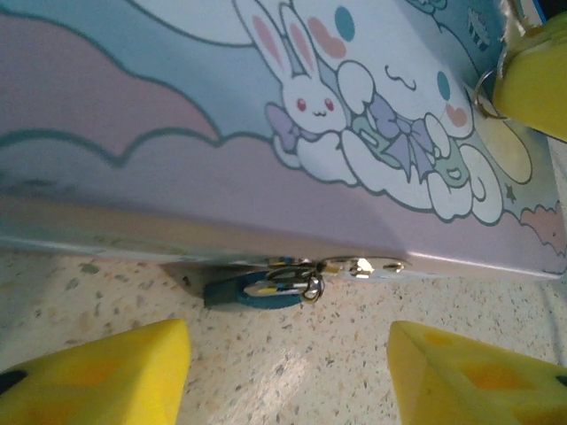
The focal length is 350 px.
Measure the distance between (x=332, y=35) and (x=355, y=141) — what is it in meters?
0.021

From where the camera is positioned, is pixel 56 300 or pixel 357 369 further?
pixel 357 369

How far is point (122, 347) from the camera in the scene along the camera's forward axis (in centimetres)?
7.4

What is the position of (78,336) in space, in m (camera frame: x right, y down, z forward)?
(-0.057, 0.035, 0.095)

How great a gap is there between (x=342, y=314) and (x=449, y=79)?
101mm

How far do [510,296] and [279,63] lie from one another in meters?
0.252

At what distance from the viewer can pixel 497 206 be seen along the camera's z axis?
0.092 metres

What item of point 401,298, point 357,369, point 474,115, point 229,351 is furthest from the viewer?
point 401,298

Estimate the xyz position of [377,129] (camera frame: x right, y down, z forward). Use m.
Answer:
(0.019, -0.017, 0.070)

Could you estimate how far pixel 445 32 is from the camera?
0.093 meters

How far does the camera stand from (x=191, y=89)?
0.157ft

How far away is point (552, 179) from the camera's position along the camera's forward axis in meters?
0.118

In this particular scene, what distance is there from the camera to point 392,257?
2.76 inches

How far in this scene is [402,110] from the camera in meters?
0.075

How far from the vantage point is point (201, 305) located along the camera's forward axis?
0.382 feet

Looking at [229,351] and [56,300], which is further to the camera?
[229,351]

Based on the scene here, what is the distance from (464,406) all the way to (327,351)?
9.1 centimetres
